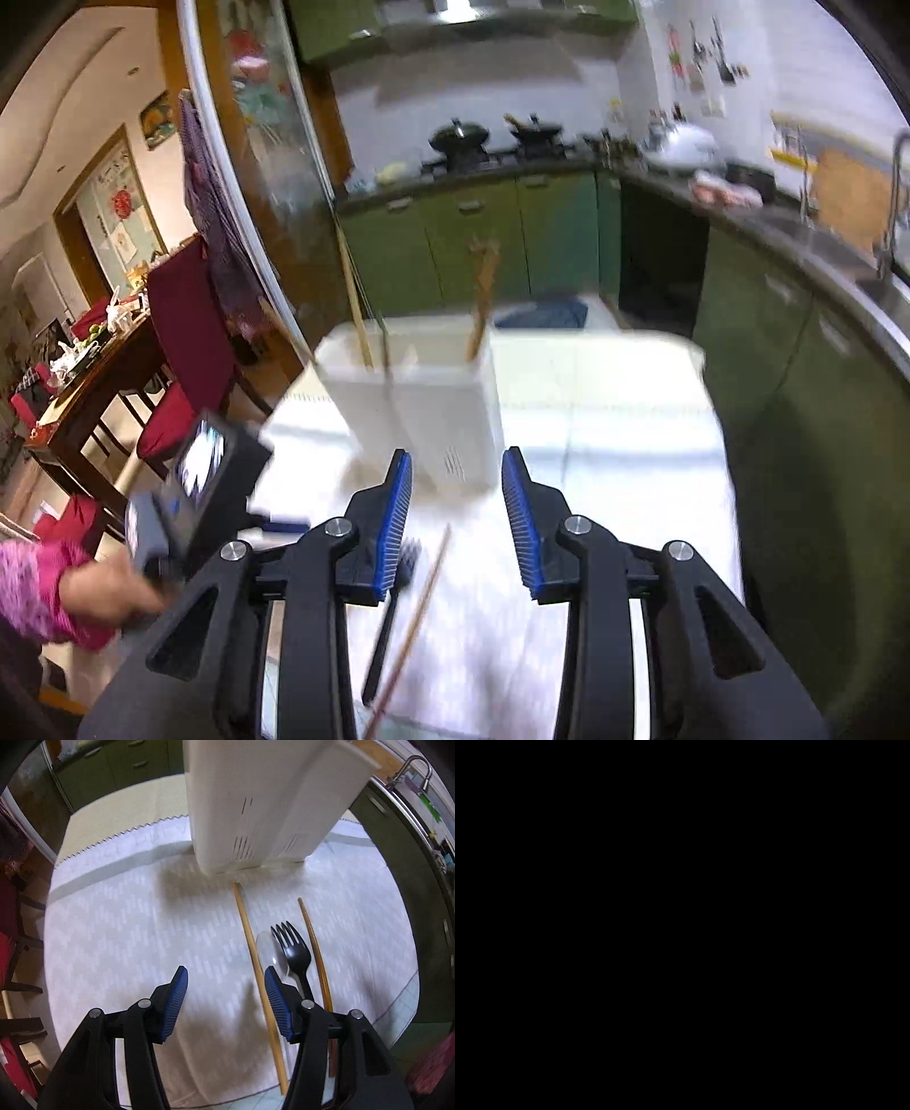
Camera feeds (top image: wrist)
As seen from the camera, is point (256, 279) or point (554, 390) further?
point (256, 279)

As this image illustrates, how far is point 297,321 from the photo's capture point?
44.97 inches

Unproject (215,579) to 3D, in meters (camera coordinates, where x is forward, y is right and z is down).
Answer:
(0.053, -0.050, 0.043)

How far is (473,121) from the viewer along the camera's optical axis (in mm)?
1624

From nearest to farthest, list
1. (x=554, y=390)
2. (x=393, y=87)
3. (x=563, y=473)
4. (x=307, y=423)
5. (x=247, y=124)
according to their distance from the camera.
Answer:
(x=563, y=473) → (x=554, y=390) → (x=307, y=423) → (x=247, y=124) → (x=393, y=87)

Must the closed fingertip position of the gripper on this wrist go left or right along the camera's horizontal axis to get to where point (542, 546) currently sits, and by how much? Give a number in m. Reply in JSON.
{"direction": "right", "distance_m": 0.020}

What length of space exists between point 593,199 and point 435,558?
1.689 metres

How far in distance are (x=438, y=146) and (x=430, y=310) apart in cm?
89.0

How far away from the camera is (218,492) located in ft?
0.516

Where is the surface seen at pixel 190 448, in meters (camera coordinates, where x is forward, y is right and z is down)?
(0.191, -0.182, 0.050)

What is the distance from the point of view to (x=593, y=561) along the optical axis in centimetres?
6.4

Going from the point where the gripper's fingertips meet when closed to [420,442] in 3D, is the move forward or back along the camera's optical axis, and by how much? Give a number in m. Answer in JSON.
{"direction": "forward", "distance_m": 0.166}

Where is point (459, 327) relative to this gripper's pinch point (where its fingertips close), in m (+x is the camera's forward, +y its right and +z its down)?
(0.143, 0.005, -0.076)

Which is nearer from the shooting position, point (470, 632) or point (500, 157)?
point (470, 632)

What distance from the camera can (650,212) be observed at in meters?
0.993

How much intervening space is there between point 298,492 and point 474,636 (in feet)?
0.838

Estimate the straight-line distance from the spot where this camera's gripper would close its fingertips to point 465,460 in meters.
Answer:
0.175

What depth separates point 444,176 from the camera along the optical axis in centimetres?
144.2

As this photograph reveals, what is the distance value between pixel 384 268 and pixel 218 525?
171.1cm

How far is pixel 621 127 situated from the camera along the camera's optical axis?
1517 mm

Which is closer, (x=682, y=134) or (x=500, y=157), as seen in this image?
(x=682, y=134)

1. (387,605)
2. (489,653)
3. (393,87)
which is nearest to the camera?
(489,653)

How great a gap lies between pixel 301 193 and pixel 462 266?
0.866 meters

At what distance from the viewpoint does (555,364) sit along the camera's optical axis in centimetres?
44.5

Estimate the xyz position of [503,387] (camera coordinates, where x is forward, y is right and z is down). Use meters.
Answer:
(0.432, 0.063, 0.014)

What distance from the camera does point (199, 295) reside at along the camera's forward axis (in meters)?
1.014

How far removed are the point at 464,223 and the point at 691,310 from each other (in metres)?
1.090
